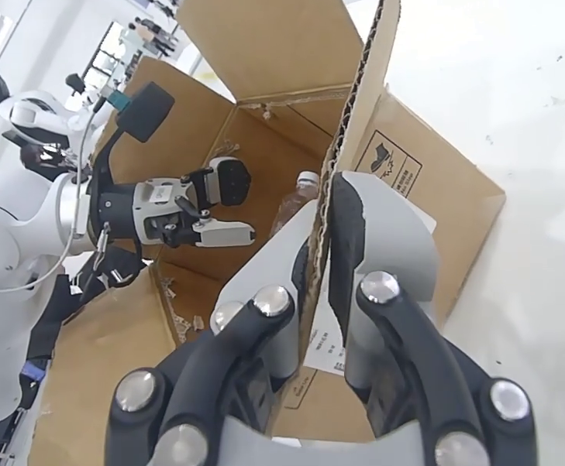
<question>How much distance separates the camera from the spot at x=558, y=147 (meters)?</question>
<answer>0.261 meters from the camera.</answer>
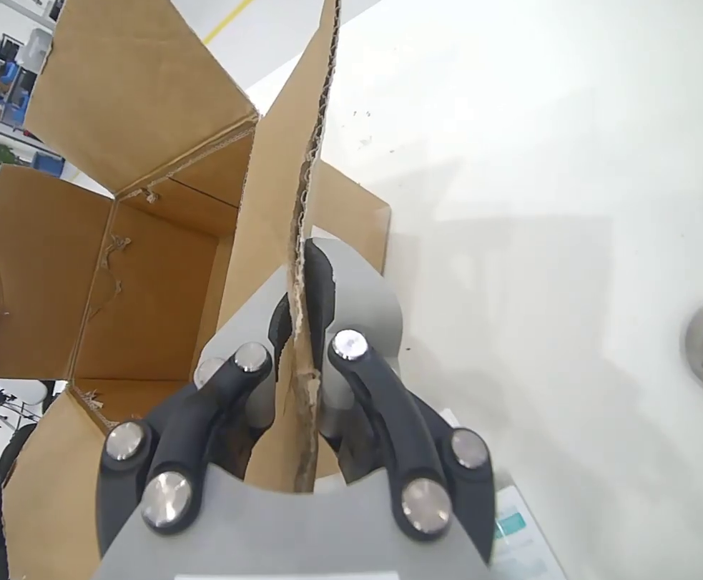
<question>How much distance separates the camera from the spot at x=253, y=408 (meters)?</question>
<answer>0.084 meters from the camera.</answer>
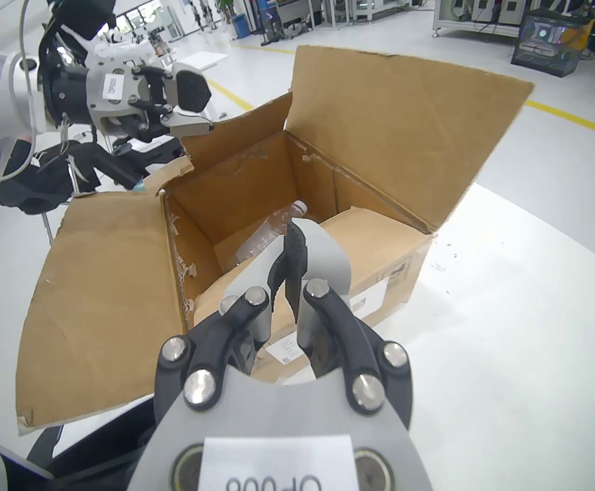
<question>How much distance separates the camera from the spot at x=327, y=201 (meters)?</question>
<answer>0.352 meters from the camera.</answer>
